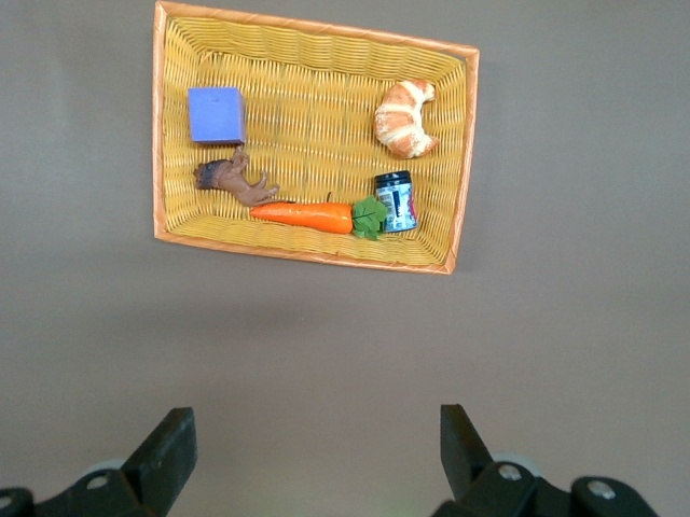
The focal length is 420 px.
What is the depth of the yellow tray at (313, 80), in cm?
51.8
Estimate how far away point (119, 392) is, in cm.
62.1
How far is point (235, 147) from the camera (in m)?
0.569
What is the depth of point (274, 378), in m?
0.627
